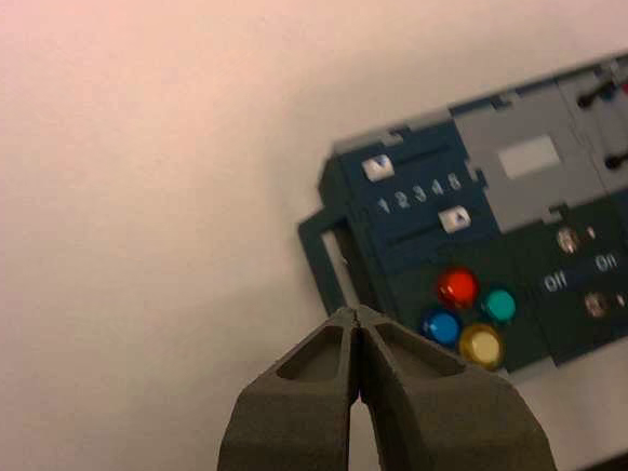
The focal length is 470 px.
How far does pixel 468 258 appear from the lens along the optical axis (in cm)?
35.1

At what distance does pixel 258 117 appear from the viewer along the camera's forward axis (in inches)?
17.67

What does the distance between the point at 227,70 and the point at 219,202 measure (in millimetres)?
131

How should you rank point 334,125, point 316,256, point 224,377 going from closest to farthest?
point 316,256 → point 224,377 → point 334,125

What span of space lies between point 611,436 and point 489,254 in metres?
0.23

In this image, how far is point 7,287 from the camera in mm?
405

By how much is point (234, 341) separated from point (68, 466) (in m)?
0.17

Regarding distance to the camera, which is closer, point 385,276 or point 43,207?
point 385,276

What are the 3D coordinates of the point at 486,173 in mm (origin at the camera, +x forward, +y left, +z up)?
(364, -136, 49)

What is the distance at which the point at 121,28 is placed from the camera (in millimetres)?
454

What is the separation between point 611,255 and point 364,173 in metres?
0.20

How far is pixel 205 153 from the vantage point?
43.9cm

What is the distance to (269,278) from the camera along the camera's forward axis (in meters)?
0.42

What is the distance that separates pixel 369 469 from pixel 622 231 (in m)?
0.29

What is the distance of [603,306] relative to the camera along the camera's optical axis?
1.155ft

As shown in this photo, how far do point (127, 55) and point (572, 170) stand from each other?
1.348 feet

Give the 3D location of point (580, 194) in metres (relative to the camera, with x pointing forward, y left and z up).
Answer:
(0.368, -0.213, 0.032)

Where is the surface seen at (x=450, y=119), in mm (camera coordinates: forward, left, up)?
(370, -108, 92)

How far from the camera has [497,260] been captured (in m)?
0.35

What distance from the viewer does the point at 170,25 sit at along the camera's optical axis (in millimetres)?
458

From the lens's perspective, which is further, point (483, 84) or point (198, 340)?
point (483, 84)

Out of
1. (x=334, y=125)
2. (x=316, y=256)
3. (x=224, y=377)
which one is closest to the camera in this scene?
(x=316, y=256)

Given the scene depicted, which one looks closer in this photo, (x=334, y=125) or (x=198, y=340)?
(x=198, y=340)
